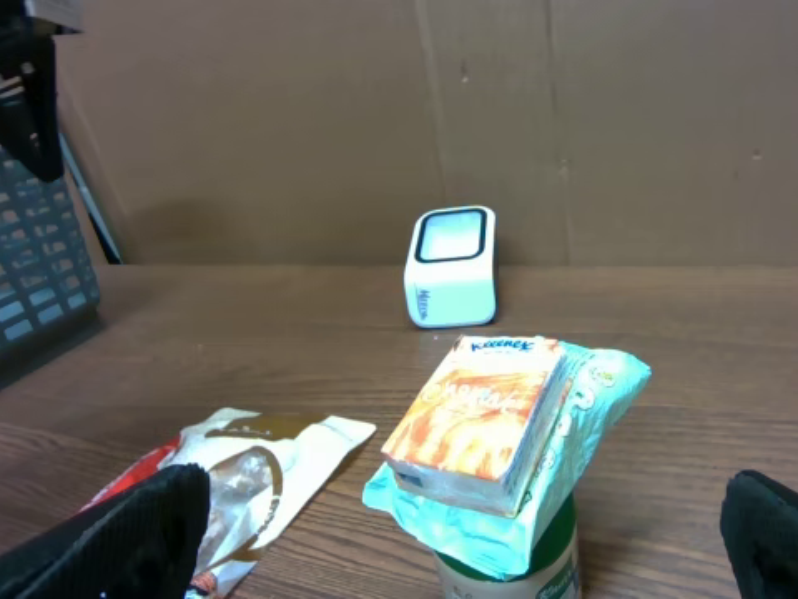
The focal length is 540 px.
**Question:** Along the approach axis only, how far from the fingertips to the green-lidded jar @ column 559, row 548? Round it.
**Answer:** 0.09 metres.

**Question:** How do I reposition the tool tip sideways and up or down so it's aimed at the green-lidded jar @ column 559, row 548? Round it.
**Answer:** 0.04 metres to the right; 0.11 metres down.

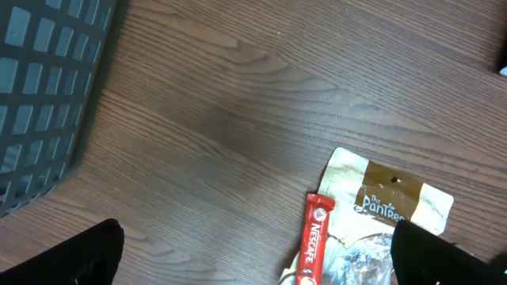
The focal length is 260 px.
**Question:** Along the approach axis only, how far from the fingertips to the red Nescafe stick @ column 319, row 203? Round it.
**Answer:** 0.17 metres.

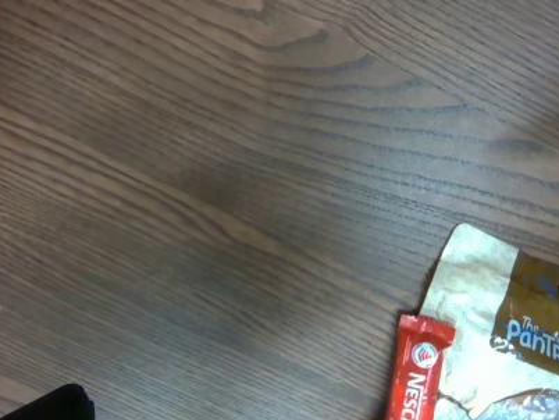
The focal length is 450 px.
**Question:** Along the approach axis only, how far from the fingertips to the beige snack bag @ column 555, row 334? Round it.
**Answer:** 0.16 metres.

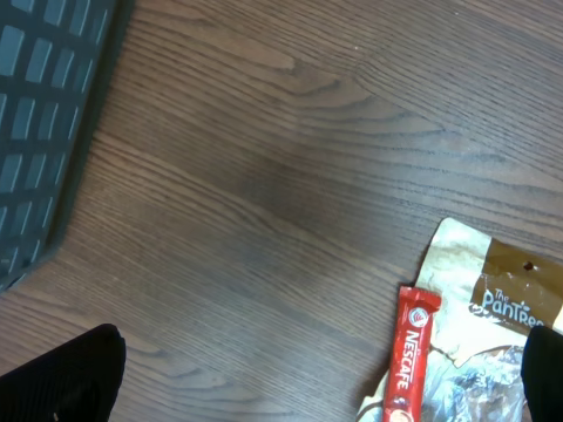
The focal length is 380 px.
**Question:** Along the approach axis only, how far from the fingertips to the red stick packet @ column 418, row 300? Round it.
**Answer:** 0.17 metres.

